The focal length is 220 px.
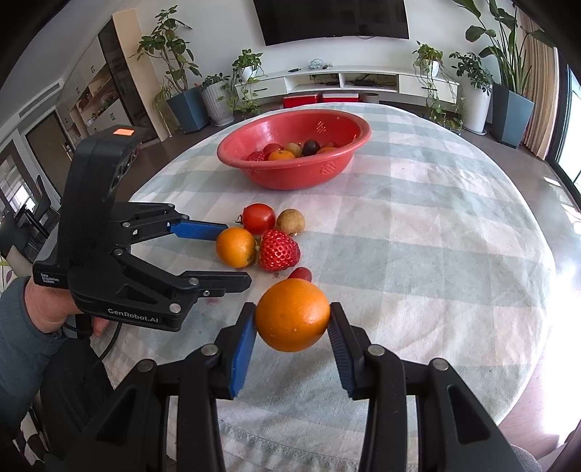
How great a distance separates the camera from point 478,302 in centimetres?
13.1

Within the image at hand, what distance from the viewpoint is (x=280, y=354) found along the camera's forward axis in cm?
14.6

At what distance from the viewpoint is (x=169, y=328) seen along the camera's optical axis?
0.387ft

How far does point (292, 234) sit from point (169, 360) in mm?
157

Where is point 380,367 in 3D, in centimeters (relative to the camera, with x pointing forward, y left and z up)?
(6.5, -3.1, -4.0)

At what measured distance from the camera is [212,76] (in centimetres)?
175.5

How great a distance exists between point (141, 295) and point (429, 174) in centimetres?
32.5

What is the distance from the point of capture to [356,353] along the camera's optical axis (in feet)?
0.248

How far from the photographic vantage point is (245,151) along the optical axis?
29.2 cm

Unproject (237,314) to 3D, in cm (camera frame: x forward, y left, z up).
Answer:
(17.3, 4.4, -5.1)

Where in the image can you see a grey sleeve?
[21,327]

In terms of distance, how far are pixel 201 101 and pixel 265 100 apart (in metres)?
0.743

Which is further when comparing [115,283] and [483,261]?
[483,261]

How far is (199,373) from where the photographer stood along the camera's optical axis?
0.063m

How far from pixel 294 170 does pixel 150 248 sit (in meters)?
0.204

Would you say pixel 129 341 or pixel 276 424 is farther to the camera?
pixel 129 341

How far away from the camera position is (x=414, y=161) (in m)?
0.261

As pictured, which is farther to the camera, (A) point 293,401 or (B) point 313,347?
(B) point 313,347
